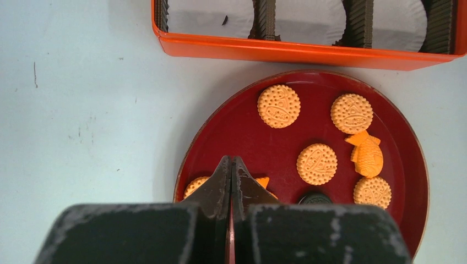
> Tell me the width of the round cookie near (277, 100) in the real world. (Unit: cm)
4.8
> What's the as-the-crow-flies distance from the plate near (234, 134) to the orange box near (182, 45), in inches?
4.2
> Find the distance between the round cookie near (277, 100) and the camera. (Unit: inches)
10.2
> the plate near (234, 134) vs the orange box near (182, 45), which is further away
plate
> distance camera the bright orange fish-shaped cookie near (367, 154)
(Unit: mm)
275
